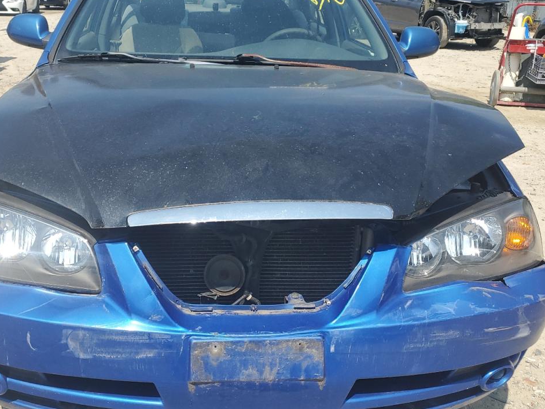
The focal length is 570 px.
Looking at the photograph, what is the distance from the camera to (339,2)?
2.87m

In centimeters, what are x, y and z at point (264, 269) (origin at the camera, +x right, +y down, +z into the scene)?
(-2, 18, 161)

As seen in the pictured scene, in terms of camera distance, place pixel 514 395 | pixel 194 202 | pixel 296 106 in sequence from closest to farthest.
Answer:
pixel 194 202, pixel 296 106, pixel 514 395

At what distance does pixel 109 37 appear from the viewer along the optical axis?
2575mm

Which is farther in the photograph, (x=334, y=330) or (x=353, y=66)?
(x=353, y=66)

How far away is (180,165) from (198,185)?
10cm

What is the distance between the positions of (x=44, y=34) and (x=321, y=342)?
221 cm

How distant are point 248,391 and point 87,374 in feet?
1.31

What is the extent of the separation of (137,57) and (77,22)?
42 cm

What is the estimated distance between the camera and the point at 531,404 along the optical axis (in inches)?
87.4

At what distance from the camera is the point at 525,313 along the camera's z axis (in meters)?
1.59

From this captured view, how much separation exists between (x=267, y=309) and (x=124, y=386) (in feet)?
1.37

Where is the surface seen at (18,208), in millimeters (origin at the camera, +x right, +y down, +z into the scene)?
(-671, 11, 1470)

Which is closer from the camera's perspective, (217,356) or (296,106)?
(217,356)

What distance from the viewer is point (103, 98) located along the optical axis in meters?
1.86

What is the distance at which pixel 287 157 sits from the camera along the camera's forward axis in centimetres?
151

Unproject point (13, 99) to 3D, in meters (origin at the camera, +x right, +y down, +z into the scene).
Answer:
(-0.90, -0.37, 1.91)

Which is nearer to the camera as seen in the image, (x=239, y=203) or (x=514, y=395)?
(x=239, y=203)

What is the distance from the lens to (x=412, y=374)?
1.50 meters

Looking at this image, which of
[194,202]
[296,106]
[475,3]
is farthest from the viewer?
[475,3]

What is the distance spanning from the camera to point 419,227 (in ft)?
5.19

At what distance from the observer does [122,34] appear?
2584 millimetres

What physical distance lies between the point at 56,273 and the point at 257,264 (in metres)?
0.54
